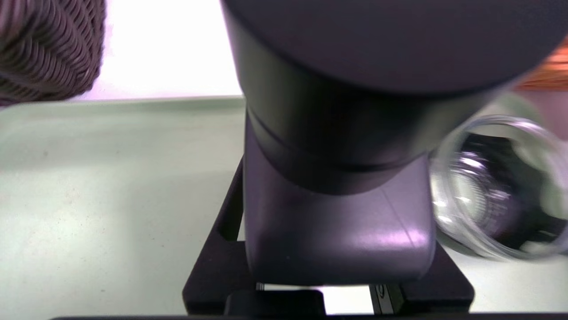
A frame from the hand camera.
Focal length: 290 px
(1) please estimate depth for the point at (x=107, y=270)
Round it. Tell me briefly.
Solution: Roughly 17 centimeters.
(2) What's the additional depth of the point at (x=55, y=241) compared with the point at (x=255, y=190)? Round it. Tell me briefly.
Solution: Just about 10 centimeters.
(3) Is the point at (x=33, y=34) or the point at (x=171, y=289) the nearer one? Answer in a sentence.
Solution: That would be the point at (x=33, y=34).
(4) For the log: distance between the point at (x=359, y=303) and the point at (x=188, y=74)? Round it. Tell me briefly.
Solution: Estimated: 19 centimeters.
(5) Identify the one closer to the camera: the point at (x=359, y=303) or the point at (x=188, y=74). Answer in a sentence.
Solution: I'd say the point at (x=359, y=303).
